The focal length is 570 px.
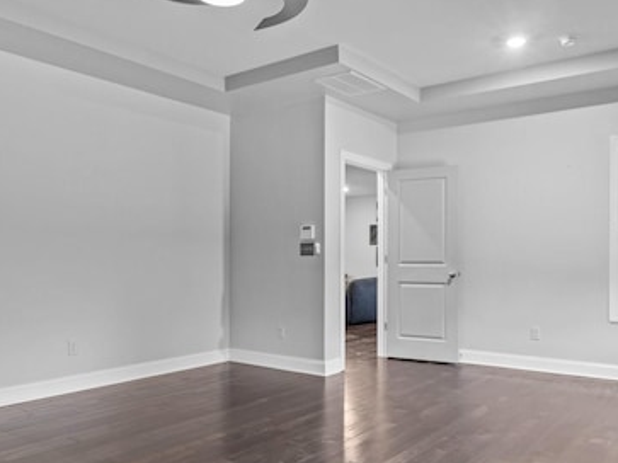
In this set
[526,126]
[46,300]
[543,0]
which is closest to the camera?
[543,0]

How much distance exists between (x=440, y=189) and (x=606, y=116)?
68.4 inches

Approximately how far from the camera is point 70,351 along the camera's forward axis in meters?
4.90

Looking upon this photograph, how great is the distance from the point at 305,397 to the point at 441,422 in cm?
123

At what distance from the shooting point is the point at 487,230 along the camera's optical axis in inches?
230

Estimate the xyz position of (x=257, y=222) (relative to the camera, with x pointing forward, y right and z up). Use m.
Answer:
(6.09, -0.53, 0.09)

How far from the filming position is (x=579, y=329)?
204 inches

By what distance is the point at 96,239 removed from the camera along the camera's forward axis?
516cm

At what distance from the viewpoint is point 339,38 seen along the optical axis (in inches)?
177

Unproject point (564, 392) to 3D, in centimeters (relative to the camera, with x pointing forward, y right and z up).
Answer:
(453, 215, -135)

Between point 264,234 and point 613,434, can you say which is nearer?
point 613,434

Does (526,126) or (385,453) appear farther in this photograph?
(526,126)

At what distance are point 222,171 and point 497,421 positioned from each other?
155 inches

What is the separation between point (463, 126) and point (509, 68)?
3.25 ft

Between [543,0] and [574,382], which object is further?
[574,382]

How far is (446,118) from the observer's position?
618cm

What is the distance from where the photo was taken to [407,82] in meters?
5.52

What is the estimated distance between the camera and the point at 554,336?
17.5 ft

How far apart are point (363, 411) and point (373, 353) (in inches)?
101

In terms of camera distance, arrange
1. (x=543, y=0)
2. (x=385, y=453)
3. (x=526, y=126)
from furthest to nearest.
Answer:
(x=526, y=126) → (x=543, y=0) → (x=385, y=453)

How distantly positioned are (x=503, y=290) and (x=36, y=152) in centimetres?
446

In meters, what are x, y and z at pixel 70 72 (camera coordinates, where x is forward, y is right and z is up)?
(5.04, -1.99, 1.33)

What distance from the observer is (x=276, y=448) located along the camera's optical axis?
3.31 metres
